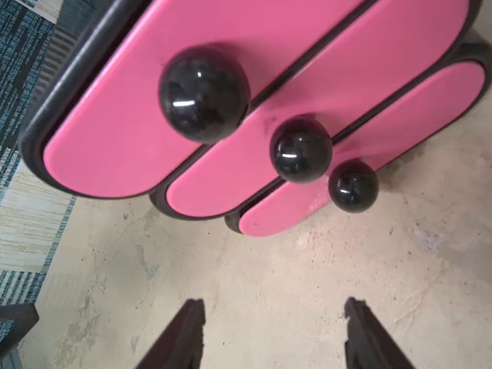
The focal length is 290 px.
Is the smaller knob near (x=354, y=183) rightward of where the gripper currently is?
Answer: yes
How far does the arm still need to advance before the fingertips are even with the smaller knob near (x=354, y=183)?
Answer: Roughly 8.4 cm.
